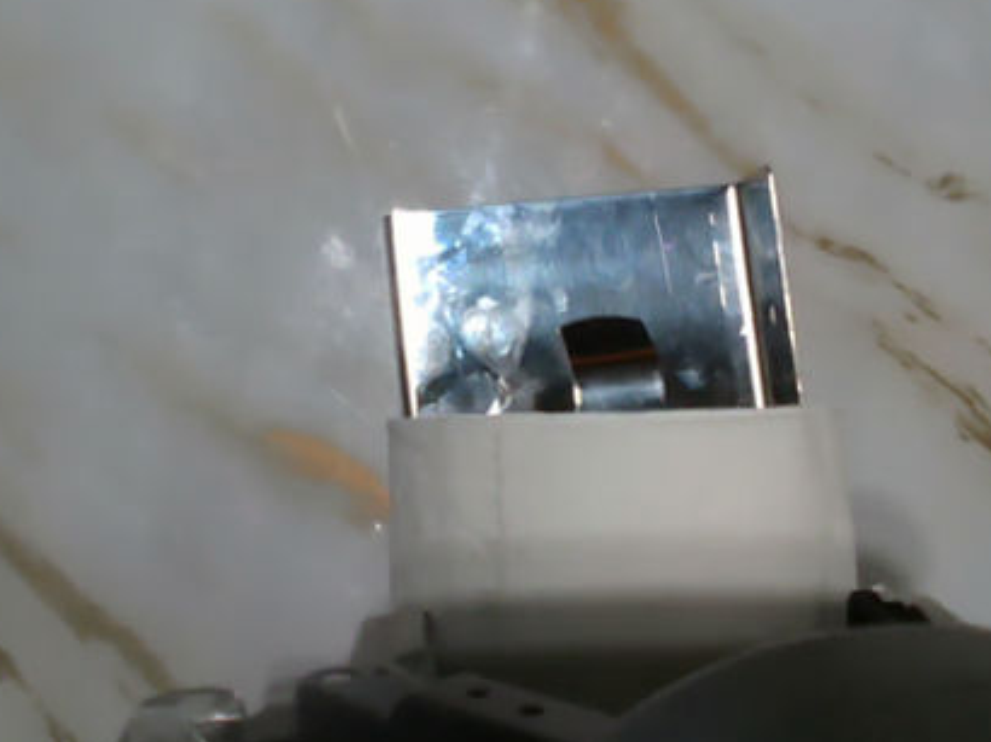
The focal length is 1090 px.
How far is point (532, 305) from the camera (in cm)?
29.2
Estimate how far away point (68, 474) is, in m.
0.290
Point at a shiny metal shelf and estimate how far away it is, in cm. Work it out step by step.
Pixel: (586, 288)
Edge pixels: (395, 325), (785, 290)
Size in the image = sqrt((785 - 395)^2 + (325 - 290)^2) = 392 px
Actual size: about 10.5 cm
Distance = focal length * actual size / size in the image = 1090 * 10.5 / 392 = 29.2 cm
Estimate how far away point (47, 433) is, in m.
0.291
